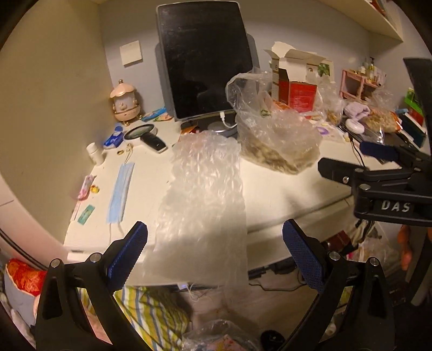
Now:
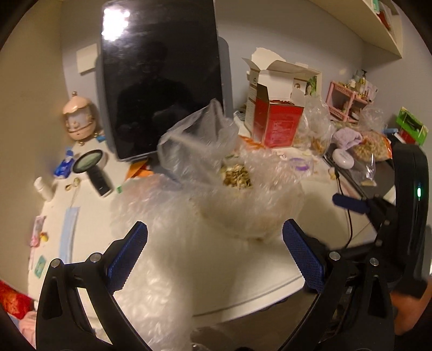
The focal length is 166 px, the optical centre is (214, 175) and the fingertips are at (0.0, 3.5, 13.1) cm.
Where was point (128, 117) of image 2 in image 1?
[186, 88]
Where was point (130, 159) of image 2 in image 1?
[187, 119]
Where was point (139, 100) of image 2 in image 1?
[194, 76]
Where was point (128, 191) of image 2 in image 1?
[187, 139]
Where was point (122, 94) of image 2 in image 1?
[180, 72]
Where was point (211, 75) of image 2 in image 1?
[242, 62]
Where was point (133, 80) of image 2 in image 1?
[189, 61]
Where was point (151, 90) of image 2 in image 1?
[203, 69]
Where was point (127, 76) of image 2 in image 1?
[184, 59]
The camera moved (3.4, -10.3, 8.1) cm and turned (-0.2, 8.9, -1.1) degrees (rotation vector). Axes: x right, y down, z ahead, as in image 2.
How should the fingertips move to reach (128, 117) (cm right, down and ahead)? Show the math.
Match in image 1: (186, 88)
Lens distortion: too large to triangulate
Depth by eye: about 24.1 cm
Right of the camera: about -14.6 cm
Down from the camera: about -9.7 cm
Offset = (right, down, depth) - fingertips = (-14.6, -9.7, 24.1) - (0.0, 3.5, 13.1) = (-14.6, -13.2, 11.0) cm
Between the fingers? no
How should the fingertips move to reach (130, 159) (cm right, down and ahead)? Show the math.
Match in image 1: (187, 119)
Lens distortion: small
Corrected for the turn = (187, 119) rotated by (0.2, -8.9, 1.1) degrees = (161, 115)
Parallax in y = 115 - 159 = -44 px
Pixels from centre = 115 - 175 = -60 px
Depth = (focal length * move down - pixels from centre * move ahead) / parallax = (166 * (-10.3) - (-60) * 8.1) / (-44) = (-1709.8 - (-486)) / (-44) = -1223.8 / (-44) = 27.8 cm
Right of the camera: about -15.7 cm
Down from the camera: about -2.8 cm
Offset = (right, down, depth) - fingertips = (-15.7, -2.8, 27.8) - (0.0, 3.5, 13.1) = (-15.7, -6.3, 14.7) cm
Between the fingers? no
